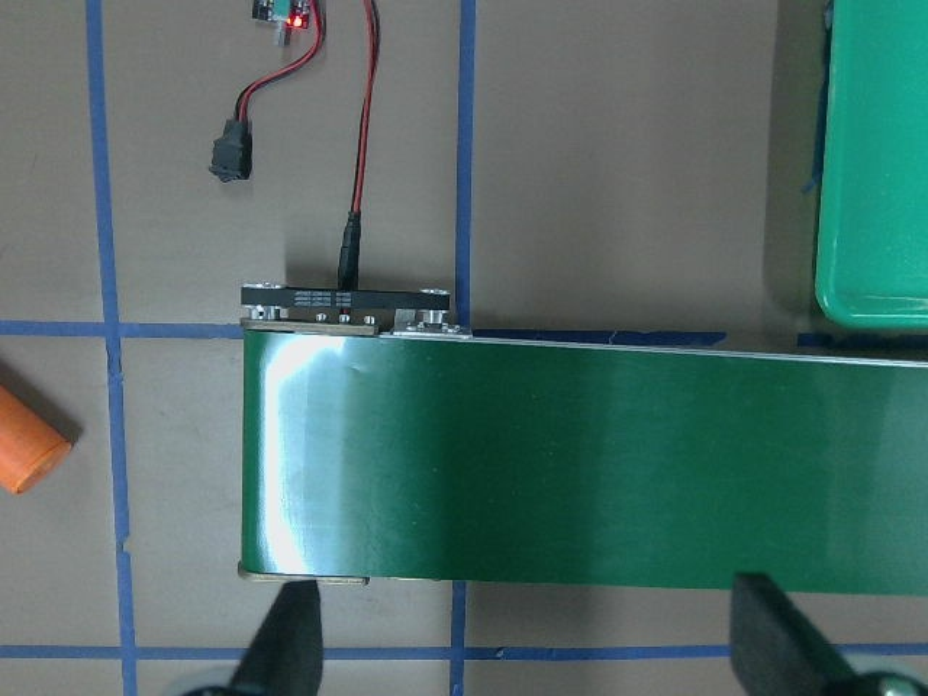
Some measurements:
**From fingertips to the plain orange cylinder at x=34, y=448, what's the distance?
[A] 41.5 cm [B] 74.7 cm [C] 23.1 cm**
A

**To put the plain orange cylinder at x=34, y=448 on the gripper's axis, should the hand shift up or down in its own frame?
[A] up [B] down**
B

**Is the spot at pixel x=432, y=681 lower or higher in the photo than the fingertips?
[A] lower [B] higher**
A

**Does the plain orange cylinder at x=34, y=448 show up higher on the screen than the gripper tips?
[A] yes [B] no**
A

